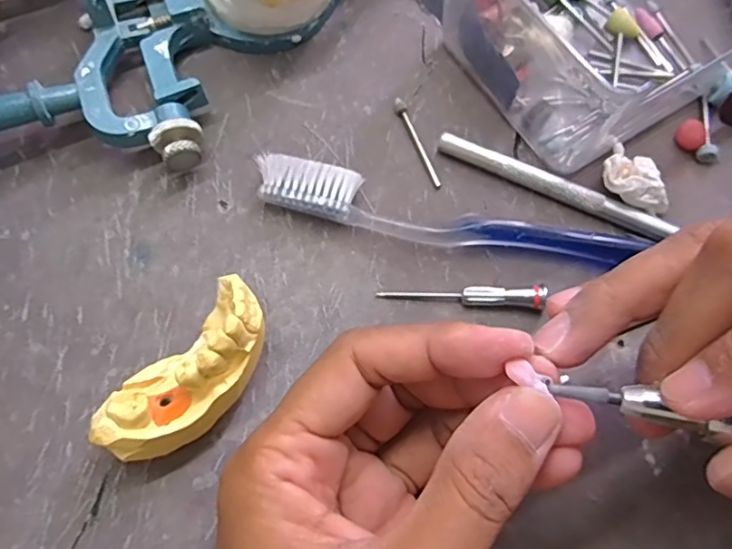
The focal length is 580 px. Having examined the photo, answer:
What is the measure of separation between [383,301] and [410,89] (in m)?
0.094

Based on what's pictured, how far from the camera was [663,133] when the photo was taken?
9.23 inches

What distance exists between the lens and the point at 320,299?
0.689 feet

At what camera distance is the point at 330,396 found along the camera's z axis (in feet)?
0.486

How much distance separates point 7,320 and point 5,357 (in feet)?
0.044

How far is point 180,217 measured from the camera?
0.222m

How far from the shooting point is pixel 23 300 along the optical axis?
0.209 meters

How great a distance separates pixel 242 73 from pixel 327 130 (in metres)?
0.046

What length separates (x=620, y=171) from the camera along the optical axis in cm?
21.5

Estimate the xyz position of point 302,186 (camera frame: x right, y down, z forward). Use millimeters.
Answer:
(-23, -33, 213)

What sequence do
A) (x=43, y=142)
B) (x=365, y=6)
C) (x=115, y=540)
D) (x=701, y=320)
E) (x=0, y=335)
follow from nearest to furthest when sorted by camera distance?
(x=701, y=320) < (x=115, y=540) < (x=0, y=335) < (x=43, y=142) < (x=365, y=6)

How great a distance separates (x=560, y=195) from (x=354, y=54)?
0.106m

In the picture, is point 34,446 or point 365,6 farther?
point 365,6

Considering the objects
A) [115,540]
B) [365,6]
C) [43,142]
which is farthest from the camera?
[365,6]

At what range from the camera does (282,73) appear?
0.244m

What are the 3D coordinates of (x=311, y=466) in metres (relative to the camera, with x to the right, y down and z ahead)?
(-0.014, 0.048, 0.146)

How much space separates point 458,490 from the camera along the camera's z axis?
0.412ft

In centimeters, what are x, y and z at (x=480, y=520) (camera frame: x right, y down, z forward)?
(2.4, 5.2, 12.3)

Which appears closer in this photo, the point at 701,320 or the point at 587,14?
the point at 701,320

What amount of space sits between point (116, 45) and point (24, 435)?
150 mm

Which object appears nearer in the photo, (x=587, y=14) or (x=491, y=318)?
(x=491, y=318)

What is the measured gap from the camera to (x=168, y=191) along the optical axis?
225mm

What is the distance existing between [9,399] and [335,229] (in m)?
0.127
